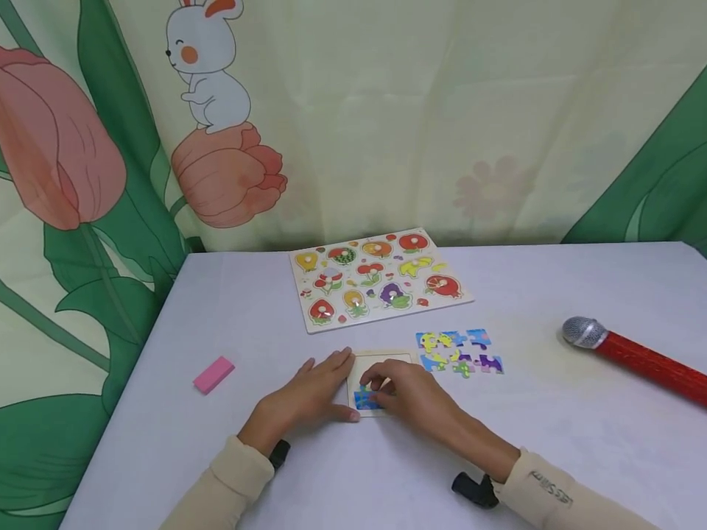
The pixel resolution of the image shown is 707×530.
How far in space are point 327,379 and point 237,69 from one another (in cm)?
53.0

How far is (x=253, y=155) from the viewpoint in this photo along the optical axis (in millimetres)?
631

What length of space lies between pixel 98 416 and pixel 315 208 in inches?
21.35

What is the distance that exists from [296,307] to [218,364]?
6.80 inches

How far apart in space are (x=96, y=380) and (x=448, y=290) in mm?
589

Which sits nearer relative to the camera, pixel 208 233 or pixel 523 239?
pixel 208 233

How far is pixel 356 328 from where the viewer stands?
590 millimetres

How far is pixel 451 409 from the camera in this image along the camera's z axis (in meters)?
0.40

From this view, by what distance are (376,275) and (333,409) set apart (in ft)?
0.97

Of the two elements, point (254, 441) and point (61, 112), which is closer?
point (254, 441)

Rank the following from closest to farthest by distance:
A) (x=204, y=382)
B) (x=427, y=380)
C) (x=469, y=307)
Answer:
(x=427, y=380), (x=204, y=382), (x=469, y=307)

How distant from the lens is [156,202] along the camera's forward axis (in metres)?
0.66

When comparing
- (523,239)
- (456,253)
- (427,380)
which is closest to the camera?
(427,380)

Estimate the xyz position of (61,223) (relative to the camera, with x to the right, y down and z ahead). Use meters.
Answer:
(-0.412, -0.066, 0.438)

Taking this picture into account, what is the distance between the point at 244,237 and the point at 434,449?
579mm

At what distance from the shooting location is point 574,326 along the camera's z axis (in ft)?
1.83

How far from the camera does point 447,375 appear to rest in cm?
53.8

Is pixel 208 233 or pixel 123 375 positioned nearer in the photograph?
pixel 123 375

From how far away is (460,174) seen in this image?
68.9cm

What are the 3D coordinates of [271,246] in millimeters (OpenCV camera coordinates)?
(-198, -51, 816)

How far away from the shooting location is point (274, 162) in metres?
0.65

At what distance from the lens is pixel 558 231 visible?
31.31 inches

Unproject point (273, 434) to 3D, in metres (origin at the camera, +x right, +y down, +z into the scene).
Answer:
(-0.091, 0.214, 0.383)
